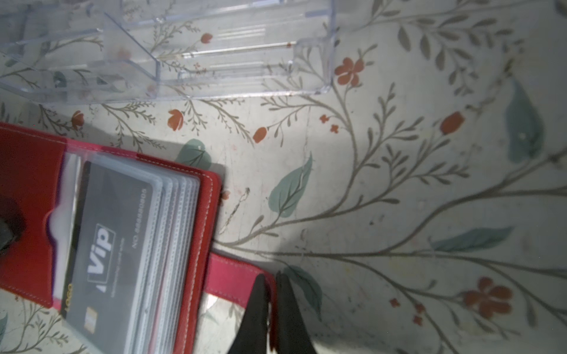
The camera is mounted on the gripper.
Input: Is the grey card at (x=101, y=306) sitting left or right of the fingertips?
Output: Left.
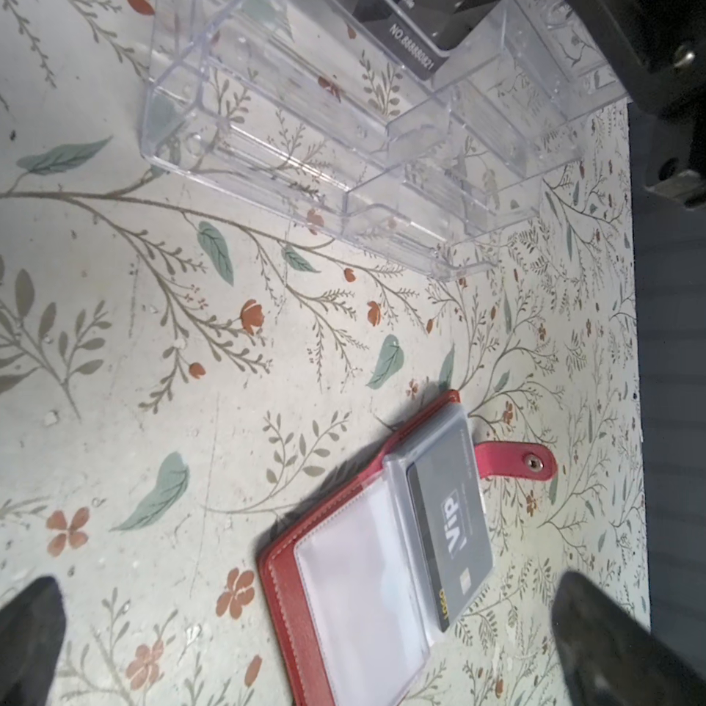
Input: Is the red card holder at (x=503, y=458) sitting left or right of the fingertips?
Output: Right.
